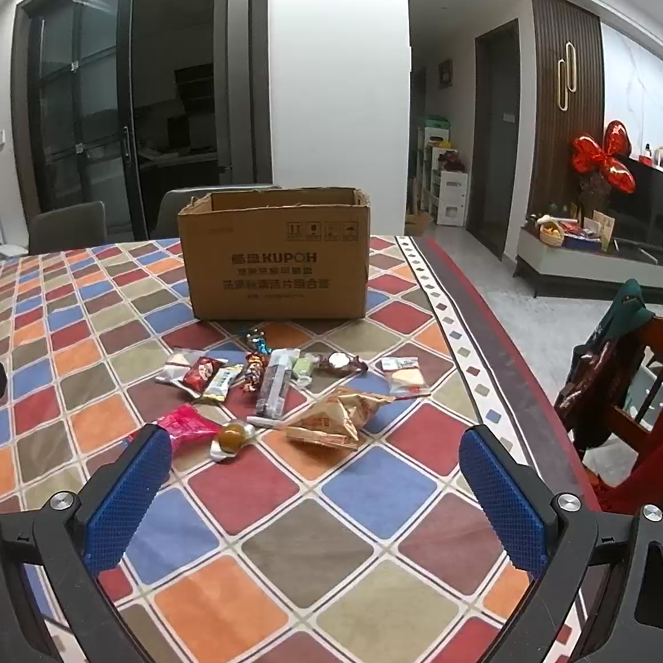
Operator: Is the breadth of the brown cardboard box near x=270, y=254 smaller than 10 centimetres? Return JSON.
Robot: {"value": false}
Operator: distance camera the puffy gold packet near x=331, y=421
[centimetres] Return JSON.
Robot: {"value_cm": 27.0}
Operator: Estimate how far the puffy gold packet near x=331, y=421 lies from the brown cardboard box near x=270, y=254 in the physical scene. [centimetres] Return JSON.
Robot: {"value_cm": 21.9}
